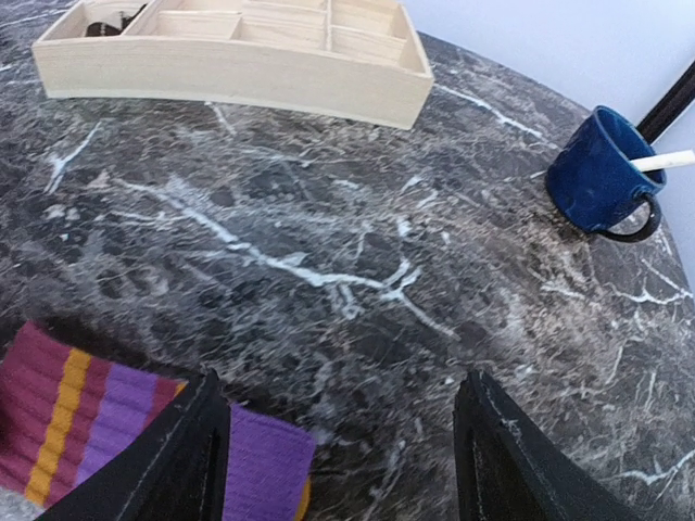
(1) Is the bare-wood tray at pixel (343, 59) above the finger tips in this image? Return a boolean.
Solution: true
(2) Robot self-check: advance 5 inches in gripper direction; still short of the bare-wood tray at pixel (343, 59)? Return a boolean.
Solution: true
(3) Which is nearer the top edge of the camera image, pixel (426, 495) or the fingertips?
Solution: the fingertips
